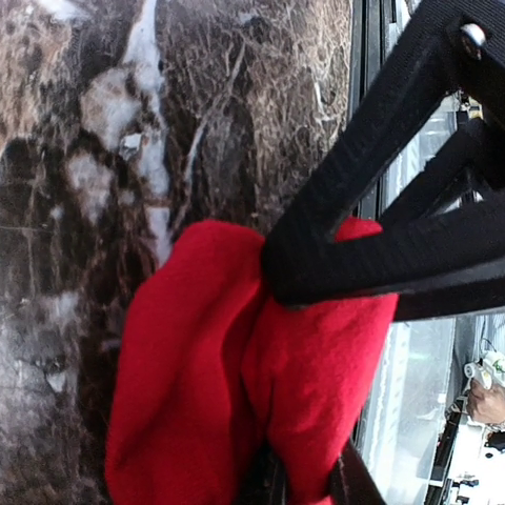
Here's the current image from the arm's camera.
fingertips to the bundled bright red fabric sock: 38 mm
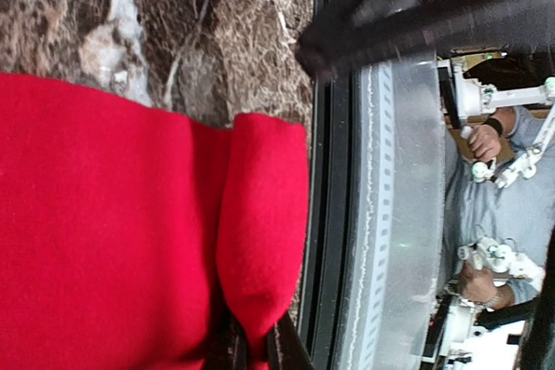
fingertips to the red fabric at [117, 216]: 57 mm
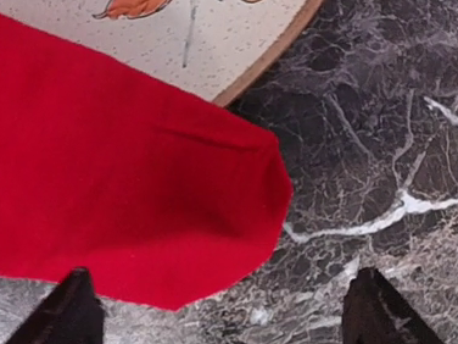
fingertips to the bundled bright red fabric sock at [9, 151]: 73 mm
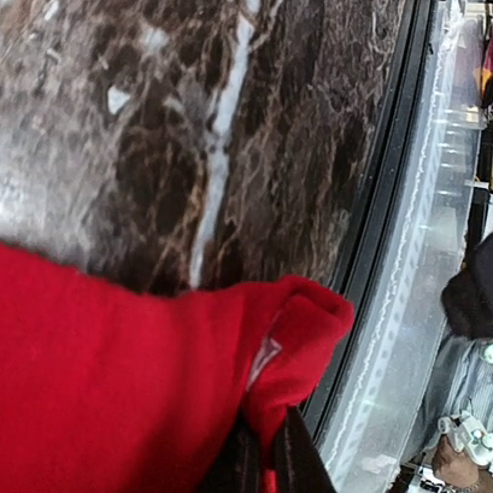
fingertips to the bundled bright red fabric sock: 64 mm
